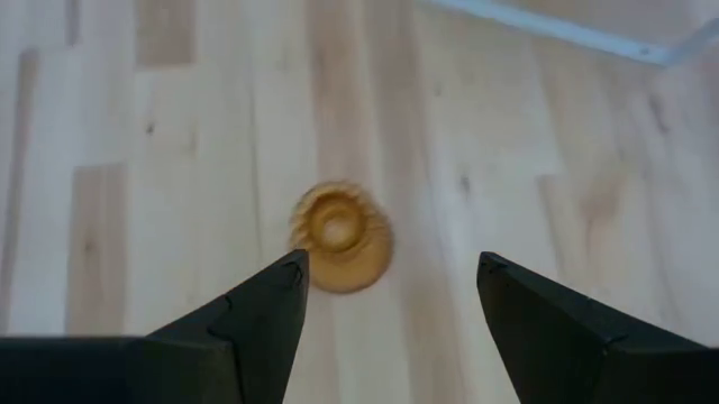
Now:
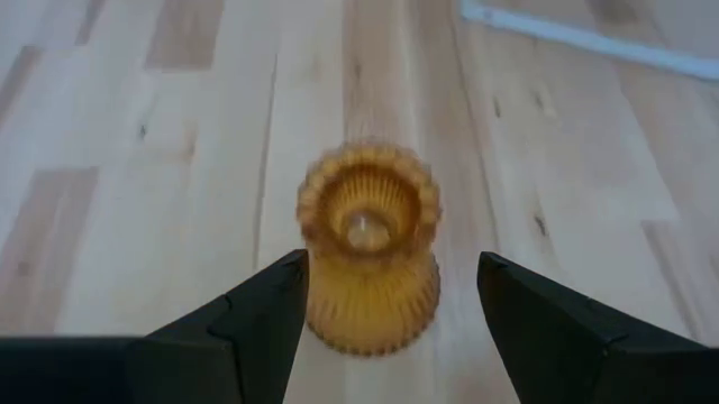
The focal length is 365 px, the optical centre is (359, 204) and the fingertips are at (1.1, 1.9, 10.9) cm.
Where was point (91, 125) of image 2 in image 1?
[106, 125]
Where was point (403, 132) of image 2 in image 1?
[362, 114]
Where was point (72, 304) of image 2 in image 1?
[133, 273]
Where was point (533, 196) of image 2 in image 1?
[460, 162]
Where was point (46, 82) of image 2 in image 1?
[54, 86]
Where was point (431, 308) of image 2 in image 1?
[389, 255]
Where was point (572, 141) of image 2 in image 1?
[492, 114]
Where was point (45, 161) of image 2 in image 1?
[77, 157]
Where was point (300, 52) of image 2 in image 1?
[270, 44]
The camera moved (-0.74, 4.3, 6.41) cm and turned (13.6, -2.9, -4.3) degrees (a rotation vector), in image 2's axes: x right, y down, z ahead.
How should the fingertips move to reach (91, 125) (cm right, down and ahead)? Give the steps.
Match in image 1: (106, 125)
Lens distortion: small
Corrected for the turn = (106, 125) rotated by (-13.6, 2.9, 4.3) degrees = (142, 197)
Parallax in y = 197 − 125 = 72 px
Pixels from centre = 197 − 204 = -7 px
Depth = (focal length × move down − pixels from centre × move ahead) / parallax = (365 × 4.3 − (-7) × 6.41) / 72 = (1569.5 − (-44.87)) / 72 = 1614.37 / 72 = 22.4 cm
Right of the camera ≈ -16.7 cm
Down from the camera ≈ -4.9 cm
From the fingertips = (right, down, depth) − fingertips = (-16.7, -4.9, 22.4) − (1.1, 1.9, 10.9) = (-17.8, -6.8, 11.5) cm
Between the fingers? no
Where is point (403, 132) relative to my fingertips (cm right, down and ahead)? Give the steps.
Match in image 1: (362, 114)
Lens distortion: small
Corrected for the turn = (362, 114) rotated by (-13.6, 2.9, 4.3) degrees = (384, 203)
Parallax in y = 203 − 132 = 71 px
Pixels from centre = 203 − 204 = -1 px
Depth = (focal length × move down − pixels from centre × move ahead) / parallax = (365 × 4.3 − (-1) × 6.41) / 71 = (1569.5 − (-6.41)) / 71 = 1575.91 / 71 = 22.2 cm
Right of the camera = (x − centre x) × depth / focal length = (403 − 359) × 22.2 / 365 = 2.7 cm
Down from the camera = (y − centre y) × depth / focal length = (132 − 204) × 22.2 / 365 = -4.4 cm
From the fingertips = (right, down, depth) − fingertips = (2.7, -4.4, 22.2) − (1.1, 1.9, 10.9) = (1.6, -6.3, 11.3) cm
Between the fingers? no
